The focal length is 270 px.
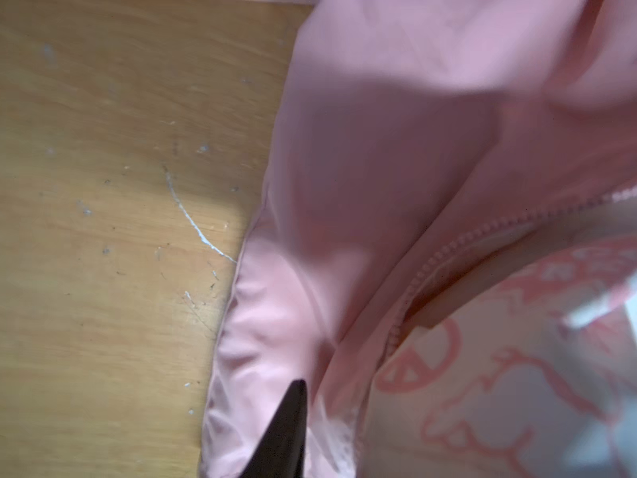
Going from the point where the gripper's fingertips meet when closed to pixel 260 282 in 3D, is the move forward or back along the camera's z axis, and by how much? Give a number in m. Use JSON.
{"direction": "forward", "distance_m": 0.078}

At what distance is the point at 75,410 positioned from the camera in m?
0.182

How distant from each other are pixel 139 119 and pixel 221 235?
71 mm

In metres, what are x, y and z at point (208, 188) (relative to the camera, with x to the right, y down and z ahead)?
(-0.063, -0.027, 0.162)

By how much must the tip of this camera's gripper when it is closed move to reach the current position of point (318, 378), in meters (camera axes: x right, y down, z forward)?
(-0.005, 0.035, 0.086)

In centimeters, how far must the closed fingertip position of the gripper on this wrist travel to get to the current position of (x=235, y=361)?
10.7

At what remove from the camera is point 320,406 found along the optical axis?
14.9 cm

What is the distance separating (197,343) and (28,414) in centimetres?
10.9

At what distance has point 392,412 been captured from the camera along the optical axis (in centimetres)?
8.4

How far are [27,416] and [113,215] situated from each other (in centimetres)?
13.4

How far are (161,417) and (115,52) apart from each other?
207mm

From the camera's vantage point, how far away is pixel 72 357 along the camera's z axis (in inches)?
6.89

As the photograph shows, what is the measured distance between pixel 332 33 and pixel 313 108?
3.6 centimetres

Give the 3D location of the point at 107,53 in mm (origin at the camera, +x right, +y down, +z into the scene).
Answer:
(-106, -87, 145)

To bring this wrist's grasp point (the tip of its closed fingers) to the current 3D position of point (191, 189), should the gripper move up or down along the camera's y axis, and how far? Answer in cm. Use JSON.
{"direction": "up", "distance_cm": 7.9}

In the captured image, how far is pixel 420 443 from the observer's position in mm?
72

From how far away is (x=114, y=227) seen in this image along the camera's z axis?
0.162 meters

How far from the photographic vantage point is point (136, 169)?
157 mm

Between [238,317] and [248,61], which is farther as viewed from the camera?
[238,317]

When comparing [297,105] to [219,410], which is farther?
[219,410]

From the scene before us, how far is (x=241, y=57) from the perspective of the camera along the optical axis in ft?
0.491

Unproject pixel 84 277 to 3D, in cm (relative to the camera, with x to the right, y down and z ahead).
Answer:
(-13.5, 2.1, 16.6)

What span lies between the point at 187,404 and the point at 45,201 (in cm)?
14.1

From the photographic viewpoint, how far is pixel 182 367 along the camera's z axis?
0.183 m

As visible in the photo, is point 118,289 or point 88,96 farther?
point 118,289
